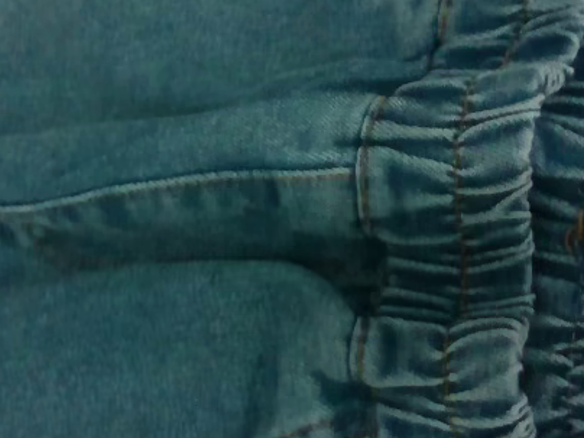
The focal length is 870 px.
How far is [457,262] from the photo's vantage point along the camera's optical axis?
0.716 feet

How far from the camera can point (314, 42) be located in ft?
0.890

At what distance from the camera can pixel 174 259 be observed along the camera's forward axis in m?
0.263

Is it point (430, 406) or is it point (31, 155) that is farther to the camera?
point (31, 155)

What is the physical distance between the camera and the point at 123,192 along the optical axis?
0.262 meters

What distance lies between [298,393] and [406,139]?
7.1 cm

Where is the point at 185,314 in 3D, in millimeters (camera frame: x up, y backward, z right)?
(-27, -246, -30)

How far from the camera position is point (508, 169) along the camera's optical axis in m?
0.209

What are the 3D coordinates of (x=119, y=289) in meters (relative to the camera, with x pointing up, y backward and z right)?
(-0.021, -0.259, -0.051)

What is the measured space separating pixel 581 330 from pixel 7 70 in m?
0.234

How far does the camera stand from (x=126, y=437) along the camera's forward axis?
0.840ft

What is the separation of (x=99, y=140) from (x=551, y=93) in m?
0.131

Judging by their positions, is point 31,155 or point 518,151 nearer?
point 518,151

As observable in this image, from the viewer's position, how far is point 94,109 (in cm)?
30.8

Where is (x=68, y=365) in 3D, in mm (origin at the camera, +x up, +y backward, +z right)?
(-45, -268, -69)

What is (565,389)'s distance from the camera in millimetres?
207

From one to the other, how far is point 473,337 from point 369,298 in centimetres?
3.6

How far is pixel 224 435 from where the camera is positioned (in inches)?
9.39

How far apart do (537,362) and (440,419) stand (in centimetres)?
2.9

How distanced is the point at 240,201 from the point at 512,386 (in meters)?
0.090
